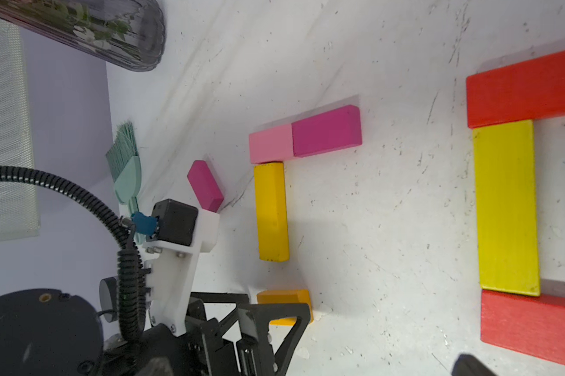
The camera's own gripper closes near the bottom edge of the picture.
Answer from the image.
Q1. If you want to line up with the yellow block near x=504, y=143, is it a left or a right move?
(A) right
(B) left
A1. A

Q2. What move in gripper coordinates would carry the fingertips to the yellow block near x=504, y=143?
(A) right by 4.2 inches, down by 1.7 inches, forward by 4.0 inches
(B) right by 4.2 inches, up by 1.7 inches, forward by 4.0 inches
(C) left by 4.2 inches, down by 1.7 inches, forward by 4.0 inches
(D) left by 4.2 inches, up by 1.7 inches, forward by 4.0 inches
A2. B

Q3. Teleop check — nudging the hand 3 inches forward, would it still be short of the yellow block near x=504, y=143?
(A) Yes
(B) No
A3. A

